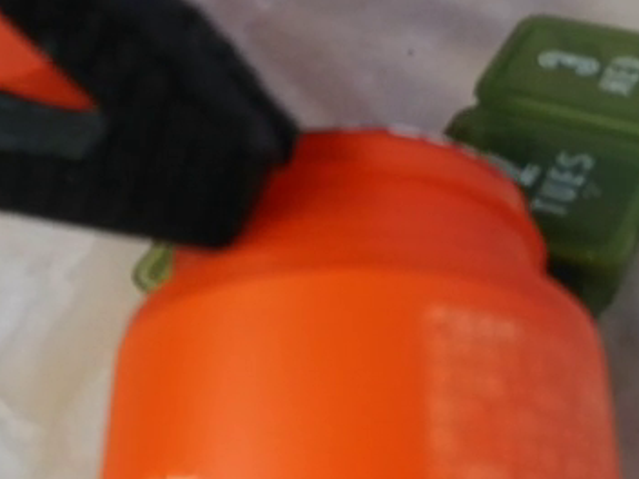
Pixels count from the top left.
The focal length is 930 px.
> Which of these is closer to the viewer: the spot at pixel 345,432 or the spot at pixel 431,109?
spot at pixel 345,432
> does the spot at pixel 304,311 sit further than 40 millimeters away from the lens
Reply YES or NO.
YES.
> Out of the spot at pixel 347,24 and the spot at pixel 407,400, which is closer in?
spot at pixel 407,400
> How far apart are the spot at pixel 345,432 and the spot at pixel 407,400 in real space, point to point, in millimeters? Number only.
5
